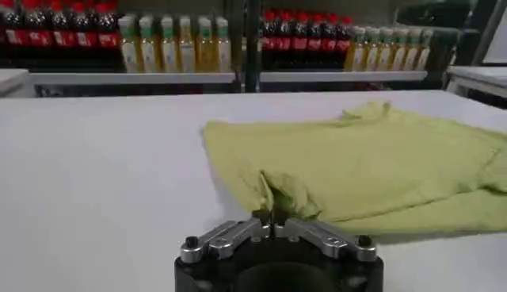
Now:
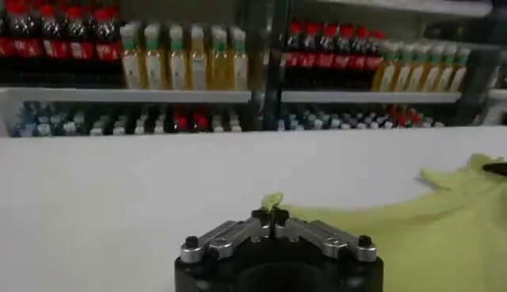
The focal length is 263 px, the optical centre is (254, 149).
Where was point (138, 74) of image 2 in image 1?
[135, 59]
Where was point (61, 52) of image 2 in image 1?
[69, 41]
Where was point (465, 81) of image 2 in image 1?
[430, 61]
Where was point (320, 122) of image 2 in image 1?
hidden
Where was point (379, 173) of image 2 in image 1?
[312, 117]
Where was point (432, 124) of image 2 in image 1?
hidden
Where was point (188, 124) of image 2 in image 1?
hidden
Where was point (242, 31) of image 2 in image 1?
[225, 19]
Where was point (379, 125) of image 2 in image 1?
hidden
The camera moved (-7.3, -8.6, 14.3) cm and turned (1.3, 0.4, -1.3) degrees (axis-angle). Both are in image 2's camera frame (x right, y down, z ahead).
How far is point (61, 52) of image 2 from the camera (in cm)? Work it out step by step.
Match in image 1: (69, 41)
Lens distortion: small
Corrected for the turn = (69, 41) rotated by (-1.3, -0.4, 1.3) degrees = (70, 43)
Disparity in x = 70 − 61 = 9 px, too small to triangulate
Depth by eye ≈ 80.1 cm
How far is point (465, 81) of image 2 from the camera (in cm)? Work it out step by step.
Match in image 1: (430, 61)
Lens distortion: small
Corrected for the turn = (430, 61) rotated by (-1.3, -0.4, 1.3) degrees = (428, 72)
Disparity in x = 428 − 465 = -37 px
Pixels from centre = 428 − 254 = 174 px
Depth = (focal length × move right − pixels from centre × move ahead) ÷ disparity = (263 × (-7.3) − 174 × 14.3) ÷ (-37) = (-1919.9 − 2488.2) ÷ (-37) = -4408.1 ÷ (-37) = 119.1 cm
